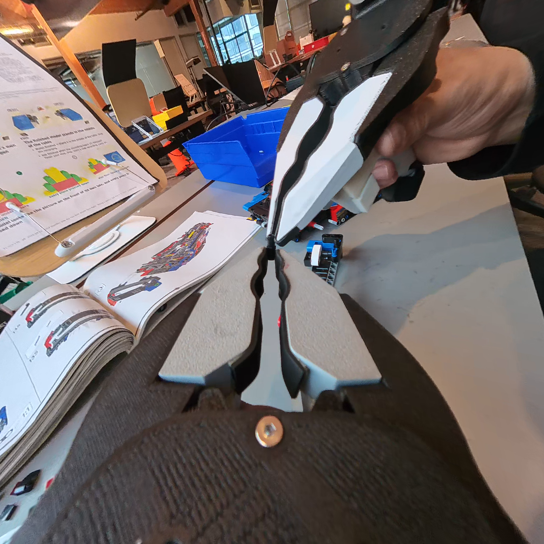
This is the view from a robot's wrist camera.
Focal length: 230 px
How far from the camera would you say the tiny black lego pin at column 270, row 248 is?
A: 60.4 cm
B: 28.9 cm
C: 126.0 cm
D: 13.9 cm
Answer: D
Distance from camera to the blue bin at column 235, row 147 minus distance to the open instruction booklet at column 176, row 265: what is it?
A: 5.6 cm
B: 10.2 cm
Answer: B
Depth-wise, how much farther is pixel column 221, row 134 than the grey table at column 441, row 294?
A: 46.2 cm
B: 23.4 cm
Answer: A
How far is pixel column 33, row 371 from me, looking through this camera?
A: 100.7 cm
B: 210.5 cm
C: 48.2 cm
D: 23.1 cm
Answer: D
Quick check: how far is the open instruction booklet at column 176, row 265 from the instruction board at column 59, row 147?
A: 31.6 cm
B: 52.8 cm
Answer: A
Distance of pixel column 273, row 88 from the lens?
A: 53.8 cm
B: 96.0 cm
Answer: B
